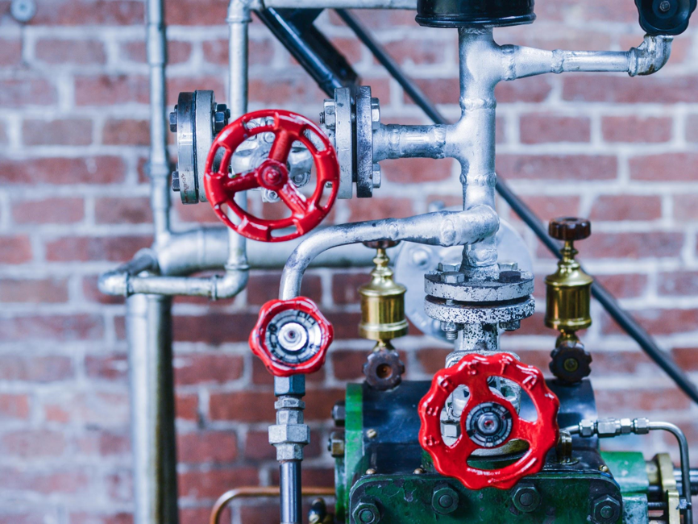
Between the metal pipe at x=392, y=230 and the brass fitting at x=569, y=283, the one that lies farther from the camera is the brass fitting.
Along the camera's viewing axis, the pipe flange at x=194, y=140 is 1.3 m out.
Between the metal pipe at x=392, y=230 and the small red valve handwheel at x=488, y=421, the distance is 0.2 m.
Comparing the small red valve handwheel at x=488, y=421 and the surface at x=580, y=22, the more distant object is the surface at x=580, y=22.
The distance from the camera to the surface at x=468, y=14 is 1.3 m.
